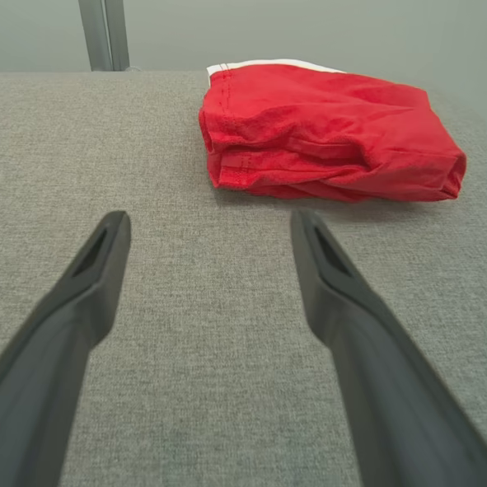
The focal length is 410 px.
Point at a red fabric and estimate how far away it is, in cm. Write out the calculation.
Position in the image: (314, 134)
Edges: (201, 127), (452, 140)
Size in pixels = √((452 - 201)² + (140 - 127)²) = 251 px
True size ≈ 14.3 cm
Distance from the camera = focal length · true size / size in pixels = 410 · 14.3 / 251 = 23.4 cm
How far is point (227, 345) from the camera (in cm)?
18.5
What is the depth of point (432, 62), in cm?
73.4
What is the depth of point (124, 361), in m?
0.18
